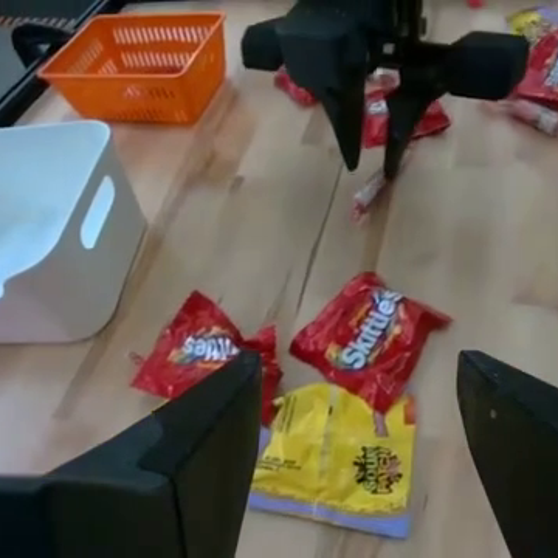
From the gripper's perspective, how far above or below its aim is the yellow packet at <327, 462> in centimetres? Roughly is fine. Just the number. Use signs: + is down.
12

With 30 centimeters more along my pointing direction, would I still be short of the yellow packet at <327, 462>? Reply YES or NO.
NO

